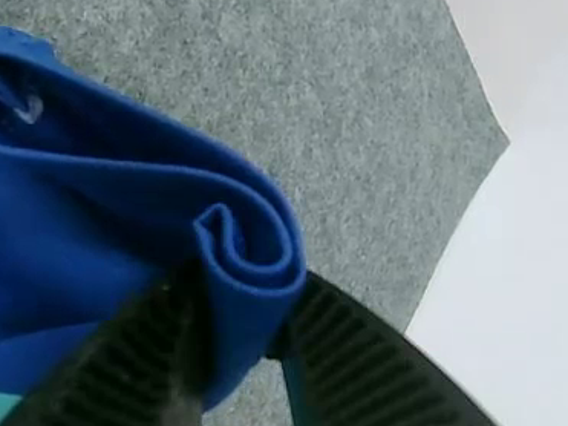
From the camera, how far is pixel (562, 36)?
Options: 2.085 m | 0.344 m | 1.144 m | 0.627 m
0.627 m

From the camera, how far is pixel (212, 80)?
Options: 0.511 m | 0.152 m | 0.341 m | 0.228 m
0.341 m

From the camera, how far is pixel (489, 196)?
Options: 0.577 m | 0.292 m | 0.148 m | 0.075 m
0.577 m

From the camera, how far is pixel (325, 155)?
Options: 0.764 m | 0.419 m
0.419 m

From the camera, how far is pixel (303, 163)?
Options: 0.404 m | 0.752 m
0.404 m

